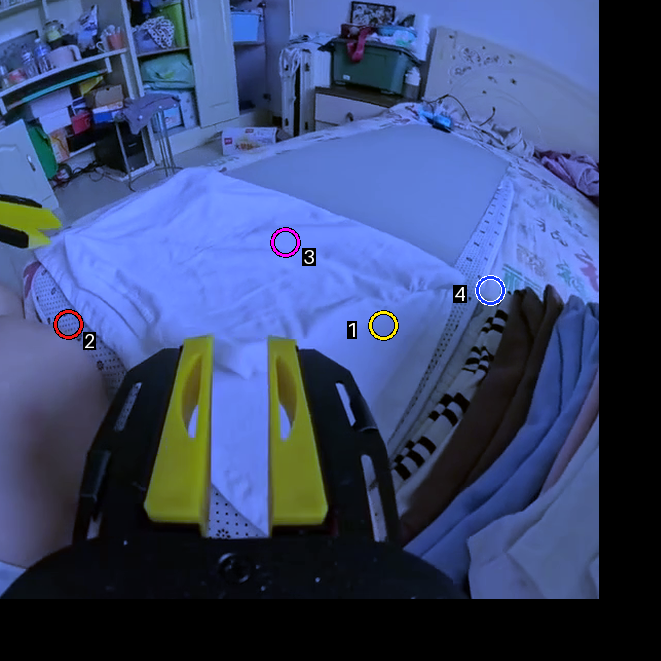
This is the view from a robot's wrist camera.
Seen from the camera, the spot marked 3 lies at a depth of forty-seven centimetres.
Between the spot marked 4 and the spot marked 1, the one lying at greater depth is the spot marked 4.
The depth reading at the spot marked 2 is thirty-five centimetres.
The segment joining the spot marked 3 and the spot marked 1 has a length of twenty-one centimetres.
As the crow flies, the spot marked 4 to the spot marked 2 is seventy-three centimetres.
